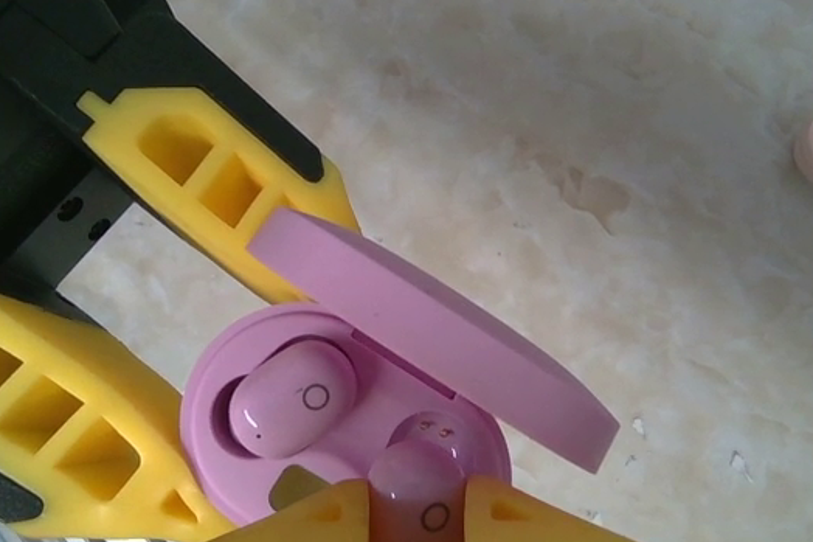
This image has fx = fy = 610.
Suppose the pinched earbud at (418, 502) and the seated earbud at (290, 393) switched positions. On which side of the pinched earbud at (418, 502) would the seated earbud at (290, 393) then be, right or left? Right
On a mirror-reversed display of this view, which side of the seated earbud at (290, 393) would the pinched earbud at (418, 502) show up on, right or left? Left
